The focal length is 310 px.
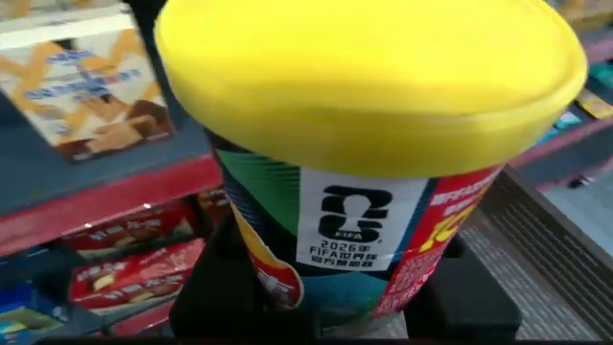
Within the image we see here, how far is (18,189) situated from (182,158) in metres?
0.150

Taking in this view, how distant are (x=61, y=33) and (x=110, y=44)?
0.030m

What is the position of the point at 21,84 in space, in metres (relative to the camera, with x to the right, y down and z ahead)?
(-0.205, -0.063, 0.225)

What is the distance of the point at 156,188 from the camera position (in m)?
0.319

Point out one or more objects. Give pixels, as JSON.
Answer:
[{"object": "held can", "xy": [369, 144]}]

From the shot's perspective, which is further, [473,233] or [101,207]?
[473,233]

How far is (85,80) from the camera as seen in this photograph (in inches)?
9.64

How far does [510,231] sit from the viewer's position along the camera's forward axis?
0.459 meters

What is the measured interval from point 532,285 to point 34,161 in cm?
61.8

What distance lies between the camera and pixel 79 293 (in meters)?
0.511

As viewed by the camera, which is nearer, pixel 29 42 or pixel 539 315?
pixel 29 42

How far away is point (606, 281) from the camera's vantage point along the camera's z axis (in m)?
0.383

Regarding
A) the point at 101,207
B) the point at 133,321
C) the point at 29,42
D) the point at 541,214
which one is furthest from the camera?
the point at 133,321

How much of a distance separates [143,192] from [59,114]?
0.098 meters

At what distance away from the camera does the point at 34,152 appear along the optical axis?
1.049ft

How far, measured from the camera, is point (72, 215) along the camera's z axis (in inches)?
11.56

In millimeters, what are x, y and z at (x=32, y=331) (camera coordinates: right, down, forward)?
(-473, 278, 540)

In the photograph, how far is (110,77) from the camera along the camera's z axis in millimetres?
252
